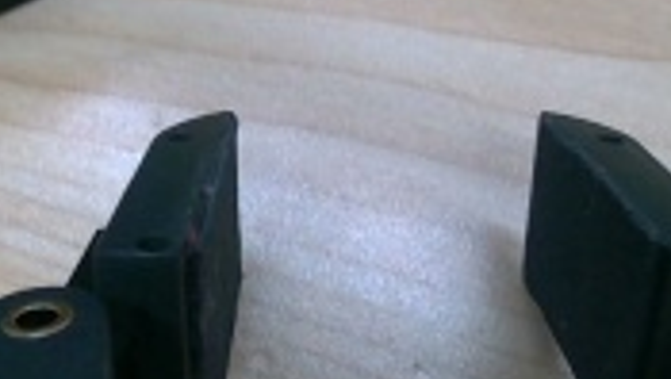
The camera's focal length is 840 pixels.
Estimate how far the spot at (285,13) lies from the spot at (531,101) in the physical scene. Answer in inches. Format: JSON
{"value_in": 1.6}
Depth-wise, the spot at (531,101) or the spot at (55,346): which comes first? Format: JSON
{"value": "spot at (55,346)"}
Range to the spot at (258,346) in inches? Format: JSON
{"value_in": 4.2}
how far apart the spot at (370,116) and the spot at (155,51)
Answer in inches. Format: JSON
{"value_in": 1.4}
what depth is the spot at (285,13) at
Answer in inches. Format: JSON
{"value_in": 5.1}
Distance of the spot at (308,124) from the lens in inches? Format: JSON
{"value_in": 4.8}
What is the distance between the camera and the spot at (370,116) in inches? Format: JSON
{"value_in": 4.8}
